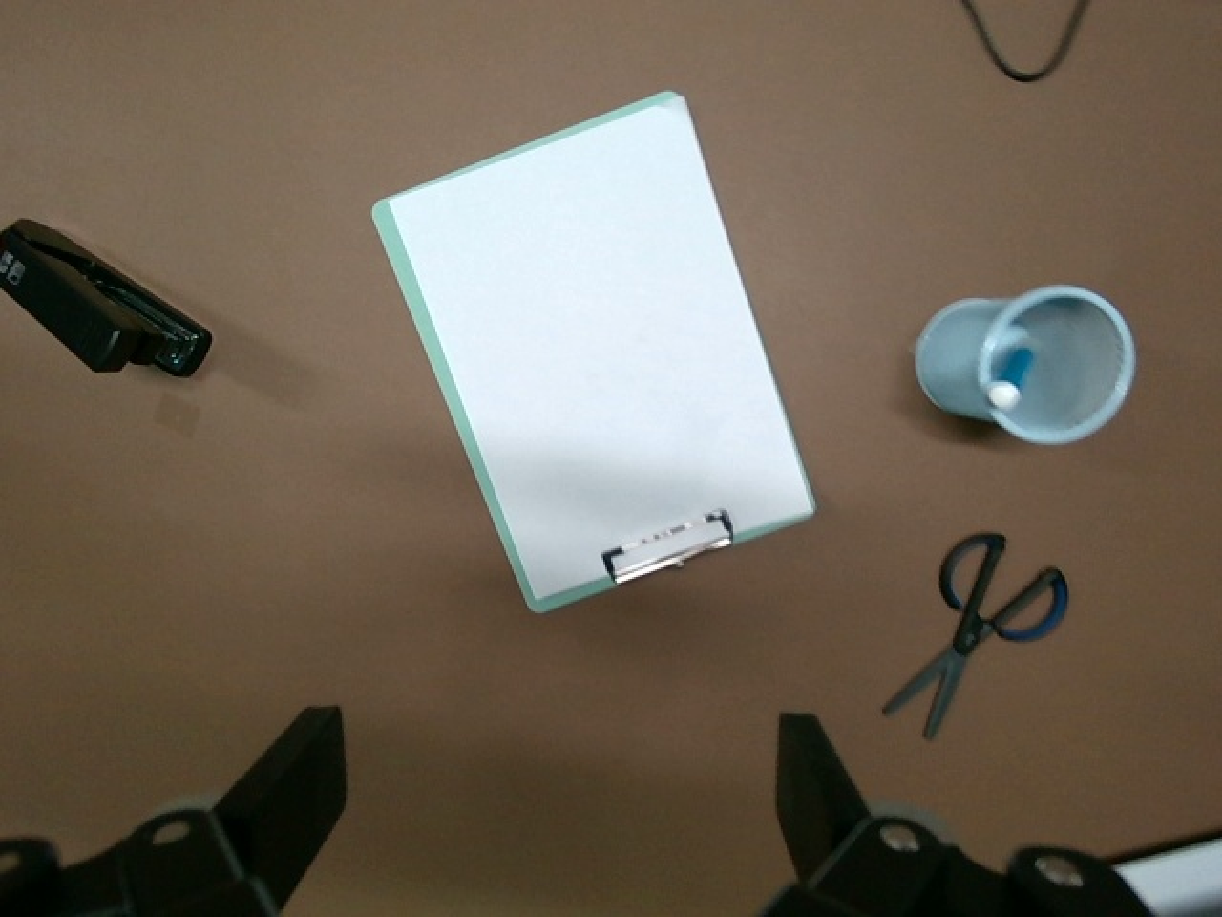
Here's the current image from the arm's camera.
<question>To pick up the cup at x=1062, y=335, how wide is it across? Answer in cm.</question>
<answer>8.7 cm.</answer>
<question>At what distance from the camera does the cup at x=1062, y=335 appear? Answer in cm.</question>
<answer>46.4 cm.</answer>
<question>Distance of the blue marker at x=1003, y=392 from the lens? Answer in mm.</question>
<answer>408 mm.</answer>
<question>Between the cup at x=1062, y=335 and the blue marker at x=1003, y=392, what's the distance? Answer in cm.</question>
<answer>9.7 cm.</answer>
